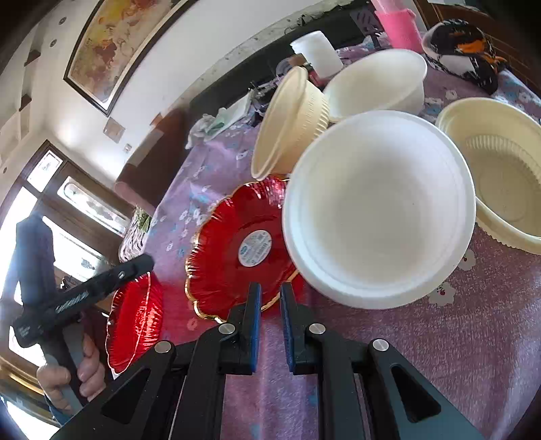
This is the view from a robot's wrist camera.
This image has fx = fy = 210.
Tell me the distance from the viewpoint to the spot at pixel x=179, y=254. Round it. 13 inches
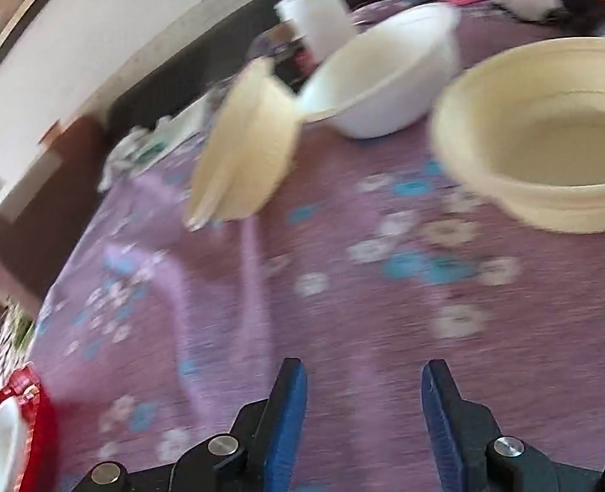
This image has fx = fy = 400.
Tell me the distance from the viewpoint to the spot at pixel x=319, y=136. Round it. 14 inches
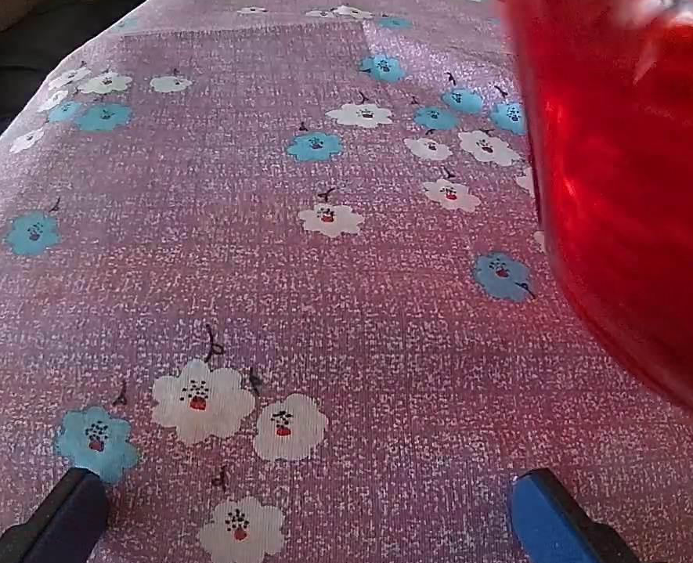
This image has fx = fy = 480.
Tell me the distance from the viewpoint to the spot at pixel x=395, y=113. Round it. 8 inches
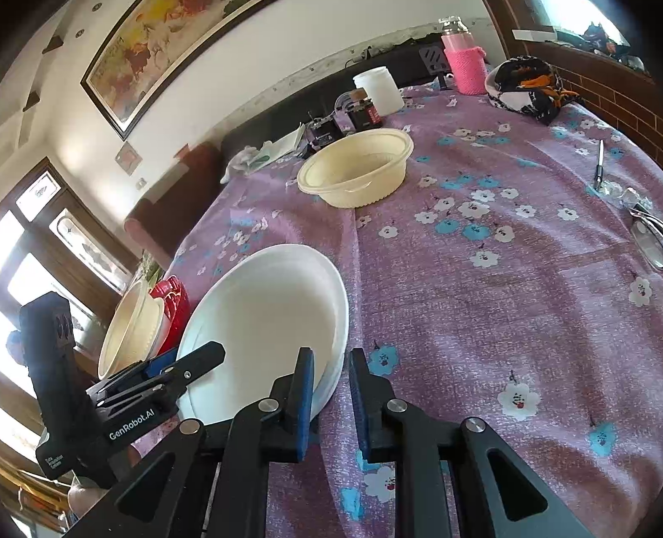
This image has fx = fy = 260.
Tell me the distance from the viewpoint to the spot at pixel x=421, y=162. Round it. 12 inches
